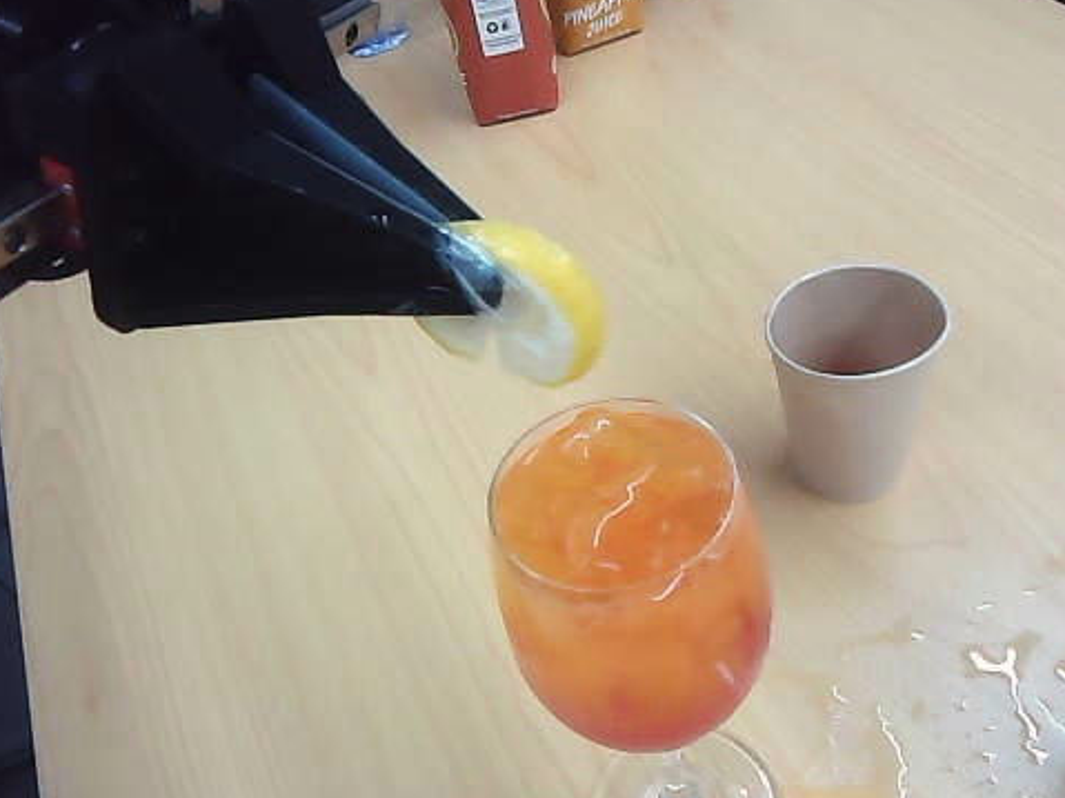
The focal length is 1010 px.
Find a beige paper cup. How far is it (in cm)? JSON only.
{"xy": [859, 332], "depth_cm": 47.4}
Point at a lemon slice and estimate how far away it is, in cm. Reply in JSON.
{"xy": [548, 325], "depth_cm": 21.8}
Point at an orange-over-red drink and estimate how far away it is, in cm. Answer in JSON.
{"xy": [632, 570], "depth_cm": 24.2}
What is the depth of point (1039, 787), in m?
0.386
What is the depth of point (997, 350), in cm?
53.9
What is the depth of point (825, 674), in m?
0.433
